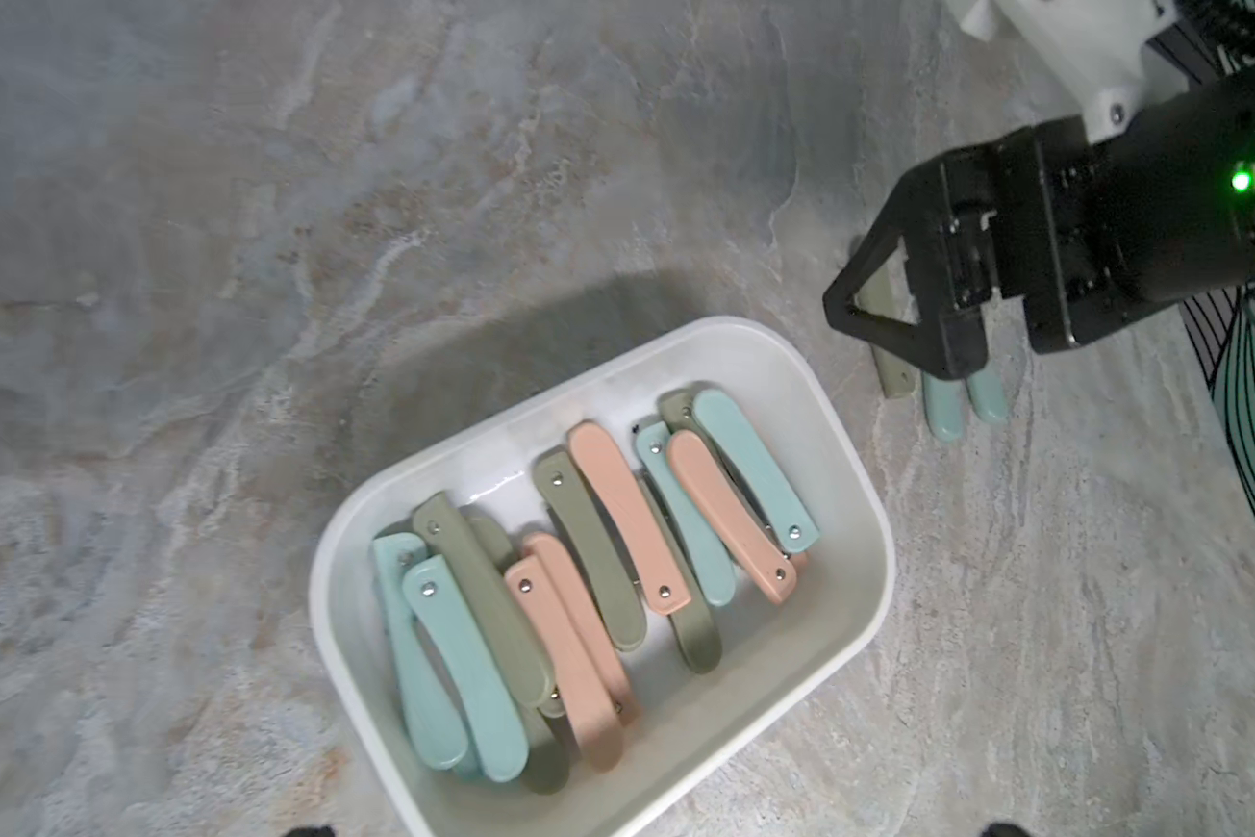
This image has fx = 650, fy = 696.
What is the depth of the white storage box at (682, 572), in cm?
28.2
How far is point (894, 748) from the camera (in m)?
0.372
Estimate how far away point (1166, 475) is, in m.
0.489
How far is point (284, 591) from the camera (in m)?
0.285
